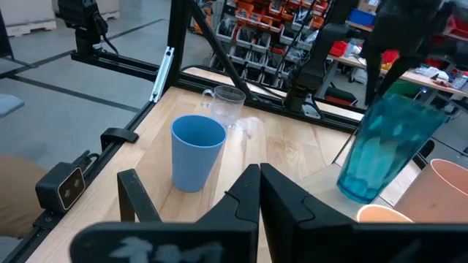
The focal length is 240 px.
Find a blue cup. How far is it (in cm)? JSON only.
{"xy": [199, 132], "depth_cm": 38.5}
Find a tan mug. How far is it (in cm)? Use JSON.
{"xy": [433, 203], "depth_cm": 27.8}
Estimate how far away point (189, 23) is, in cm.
59.8
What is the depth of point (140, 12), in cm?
467.0
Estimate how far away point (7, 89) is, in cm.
178.2
